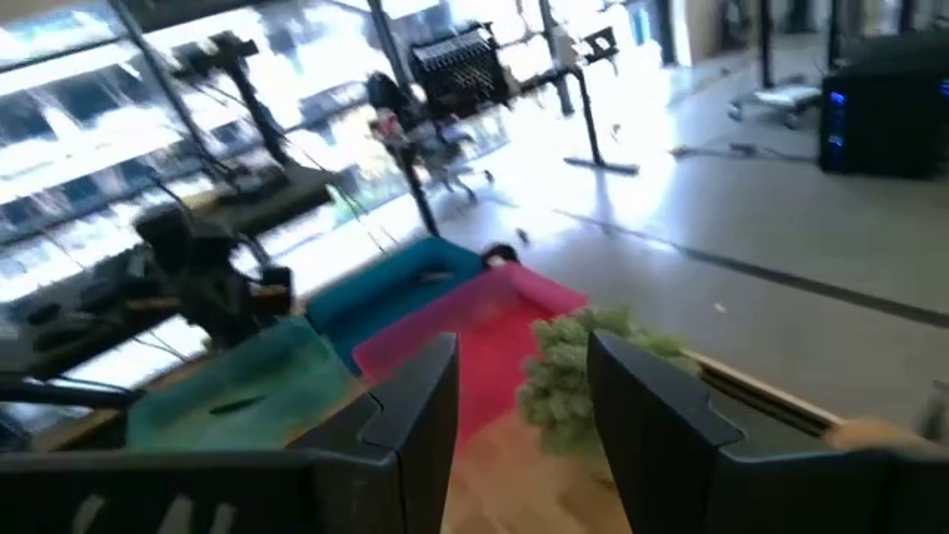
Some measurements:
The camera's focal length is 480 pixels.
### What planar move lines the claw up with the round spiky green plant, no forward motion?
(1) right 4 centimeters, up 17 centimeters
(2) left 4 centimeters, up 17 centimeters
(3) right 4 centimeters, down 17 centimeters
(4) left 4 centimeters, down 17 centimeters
3

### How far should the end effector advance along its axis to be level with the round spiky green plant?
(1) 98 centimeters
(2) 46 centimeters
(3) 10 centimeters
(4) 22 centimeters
4

